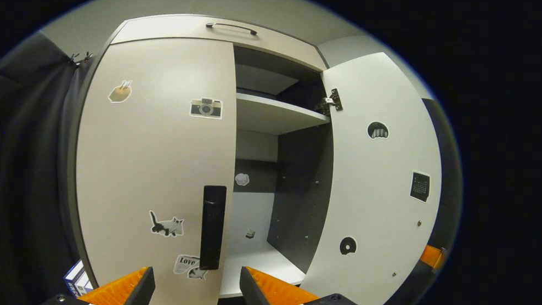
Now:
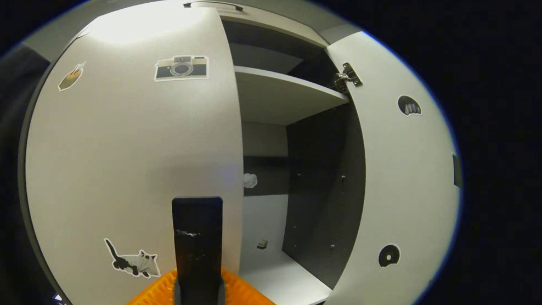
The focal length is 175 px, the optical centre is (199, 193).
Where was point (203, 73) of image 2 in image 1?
[218, 115]
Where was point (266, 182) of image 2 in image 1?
[257, 181]
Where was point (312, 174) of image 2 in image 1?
[295, 178]
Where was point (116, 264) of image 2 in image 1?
[150, 232]
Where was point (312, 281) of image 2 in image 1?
[289, 266]
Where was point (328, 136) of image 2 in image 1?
[310, 149]
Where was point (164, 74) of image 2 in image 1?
[195, 111]
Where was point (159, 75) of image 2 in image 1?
[192, 112]
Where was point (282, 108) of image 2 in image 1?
[275, 123]
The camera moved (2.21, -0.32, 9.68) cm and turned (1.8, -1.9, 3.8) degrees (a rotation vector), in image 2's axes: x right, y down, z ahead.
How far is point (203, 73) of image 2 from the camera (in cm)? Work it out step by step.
Match in image 1: (218, 115)
Lens distortion: too large to triangulate
Depth: about 12.1 cm
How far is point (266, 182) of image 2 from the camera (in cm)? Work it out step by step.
Match in image 1: (257, 181)
Lens distortion: small
With the camera's turn undone = (257, 181) rotated by (-1.8, 1.9, -3.8) degrees = (263, 182)
Shift in x = 263 - 266 = -3 px, too small to triangulate
Depth: about 45.4 cm
